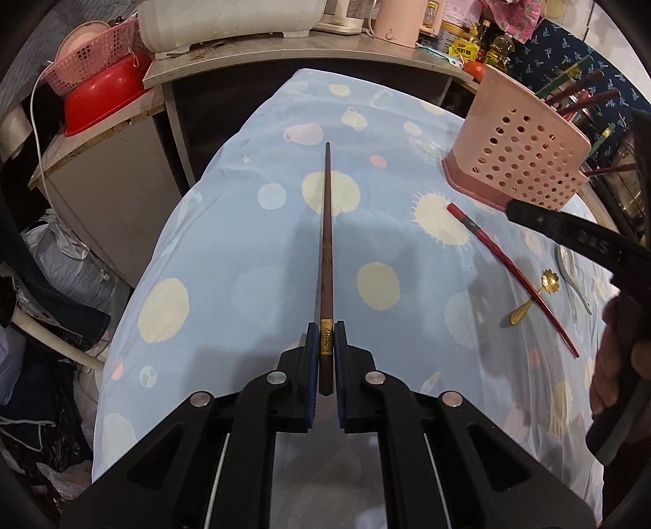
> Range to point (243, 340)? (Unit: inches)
5.4 in.
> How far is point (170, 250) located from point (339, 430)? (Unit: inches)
That's roughly 6.7 in.
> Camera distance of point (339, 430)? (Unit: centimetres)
Approximately 11.9 cm.
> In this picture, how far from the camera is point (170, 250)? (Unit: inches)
I'd say 6.5 in.
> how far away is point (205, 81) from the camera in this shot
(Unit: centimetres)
Around 32.9 cm.
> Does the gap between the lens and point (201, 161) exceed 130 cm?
No.
